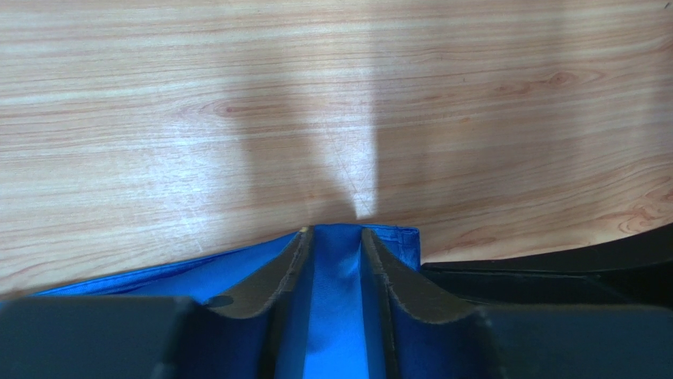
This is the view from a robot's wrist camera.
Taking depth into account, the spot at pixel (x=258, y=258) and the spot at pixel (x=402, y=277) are 3.2 inches apart.
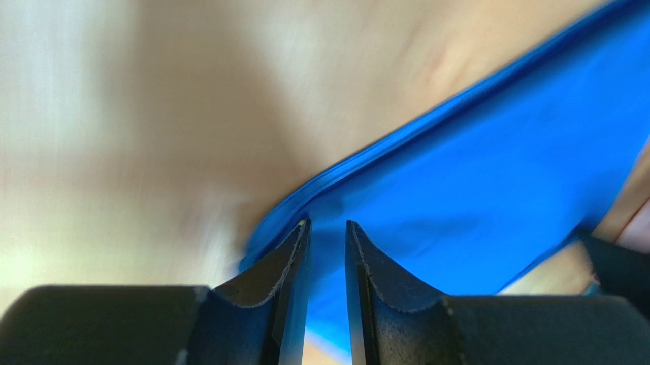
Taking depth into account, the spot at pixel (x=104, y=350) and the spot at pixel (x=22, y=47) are 3.4 inches apart.
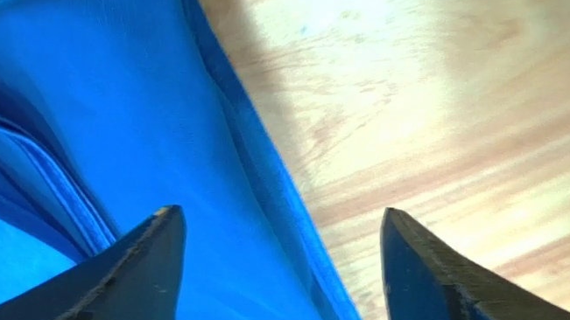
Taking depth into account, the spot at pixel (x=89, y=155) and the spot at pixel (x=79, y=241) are 1.4 inches apart.
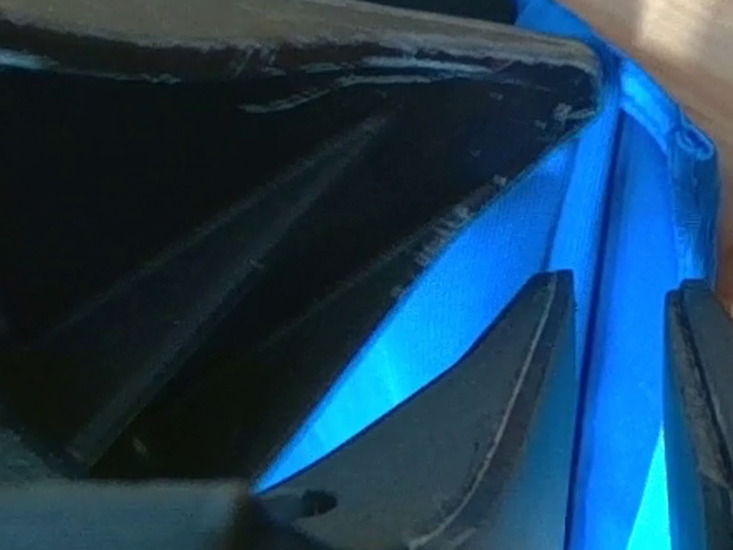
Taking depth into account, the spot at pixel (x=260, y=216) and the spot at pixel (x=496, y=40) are 1.4 inches apart.
